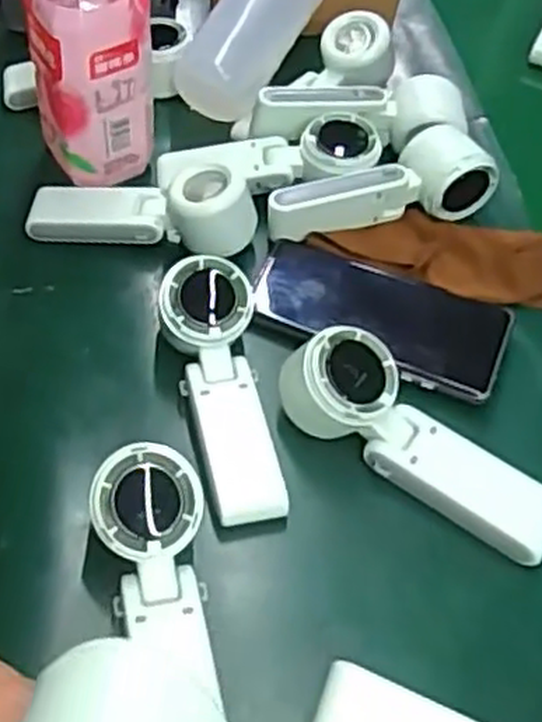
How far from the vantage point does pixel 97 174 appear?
0.629 m

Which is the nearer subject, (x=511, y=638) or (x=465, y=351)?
(x=511, y=638)

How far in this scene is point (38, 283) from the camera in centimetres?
59.2

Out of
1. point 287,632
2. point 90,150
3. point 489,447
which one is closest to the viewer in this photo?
point 287,632

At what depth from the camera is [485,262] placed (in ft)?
2.035

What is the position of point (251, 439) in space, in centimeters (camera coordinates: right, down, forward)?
(-1.4, 4.4, 52.0)

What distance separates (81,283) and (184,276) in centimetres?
10.2

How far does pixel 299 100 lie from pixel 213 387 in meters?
0.247

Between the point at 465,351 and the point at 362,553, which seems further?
the point at 465,351

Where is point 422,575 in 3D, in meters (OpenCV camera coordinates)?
(0.079, 0.113, 0.508)

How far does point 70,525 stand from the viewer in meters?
0.488

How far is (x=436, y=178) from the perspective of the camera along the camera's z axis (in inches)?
24.51

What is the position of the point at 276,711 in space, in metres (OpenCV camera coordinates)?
(-0.001, 0.171, 0.461)

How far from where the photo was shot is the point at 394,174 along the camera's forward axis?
2.021ft

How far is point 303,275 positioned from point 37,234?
0.198 m

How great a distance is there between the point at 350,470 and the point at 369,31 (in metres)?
0.377

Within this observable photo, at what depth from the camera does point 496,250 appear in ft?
2.058

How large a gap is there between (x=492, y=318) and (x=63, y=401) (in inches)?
11.11

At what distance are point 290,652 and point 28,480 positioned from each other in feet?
0.561

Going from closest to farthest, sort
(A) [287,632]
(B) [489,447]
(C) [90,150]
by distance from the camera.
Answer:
(A) [287,632] < (B) [489,447] < (C) [90,150]

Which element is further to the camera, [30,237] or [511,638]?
[30,237]

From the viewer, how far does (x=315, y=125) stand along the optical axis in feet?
2.096

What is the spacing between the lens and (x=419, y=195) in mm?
637
